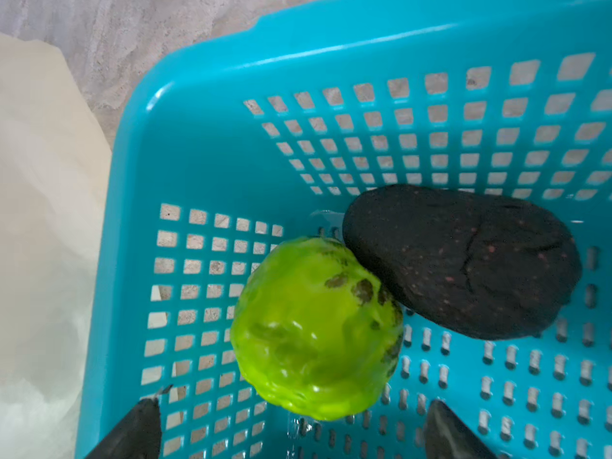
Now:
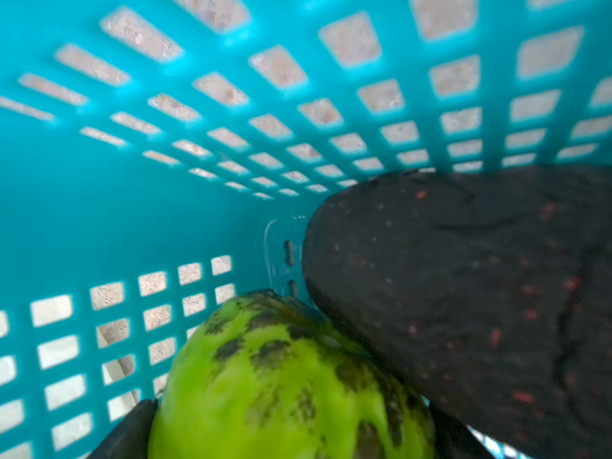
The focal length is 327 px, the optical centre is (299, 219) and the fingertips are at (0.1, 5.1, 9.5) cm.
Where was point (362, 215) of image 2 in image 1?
[385, 199]
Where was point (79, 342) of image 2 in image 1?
[204, 239]
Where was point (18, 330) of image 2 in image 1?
[182, 221]
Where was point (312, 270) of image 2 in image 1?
[352, 225]
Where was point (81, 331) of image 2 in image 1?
[206, 233]
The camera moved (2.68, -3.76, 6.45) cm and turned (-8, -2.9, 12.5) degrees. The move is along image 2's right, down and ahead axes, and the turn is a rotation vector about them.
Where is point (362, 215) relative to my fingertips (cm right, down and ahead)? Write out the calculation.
In image 1: (385, 199)
Lens distortion: small
Corrected for the turn = (385, 199) rotated by (8, 2.9, -12.5) degrees = (393, 131)
Shift in y = 131 - 215 = -84 px
Pixels from centre = 131 - 219 = -88 px
Depth = (focal length * move down - pixels from centre * move ahead) / shift = (327 * (-3.76) - (-88) * 6.45) / (-84) = (-1229.52 - (-567.6)) / (-84) = -661.92 / (-84) = 7.9 cm
Right of the camera = (x - centre x) * depth / focal length = (362 - 299) * 7.9 / 327 = 1.5 cm
Down from the camera = (y - centre y) * depth / focal length = (215 - 219) * 7.9 / 327 = -0.1 cm
Offset = (right, down, depth) - fingertips = (1.5, -0.1, 7.9) - (0.1, 5.1, 9.5) = (1.4, -5.2, -1.6) cm
Would closing now pinch that exact spot? no
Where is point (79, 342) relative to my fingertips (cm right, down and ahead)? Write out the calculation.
In image 1: (204, 239)
Lens distortion: small
Corrected for the turn = (204, 239) rotated by (8, 2.9, -12.5) degrees = (223, 212)
Shift in x = 223 - 79 = 144 px
Pixels from centre = 223 - 299 = -76 px
Depth = (focal length * move right - pixels from centre * move ahead) / shift = (327 * 2.68 - (-76) * 6.45) / 144 = (876.36 - (-490.2)) / 144 = 1366.56 / 144 = 9.5 cm
Right of the camera: about -6.4 cm
Down from the camera: about 3.3 cm
Offset = (right, down, depth) - fingertips = (-6.4, 3.3, 9.5) - (0.1, 5.1, 9.5) = (-6.5, -1.8, 0.0) cm
Would closing now pinch that exact spot? no
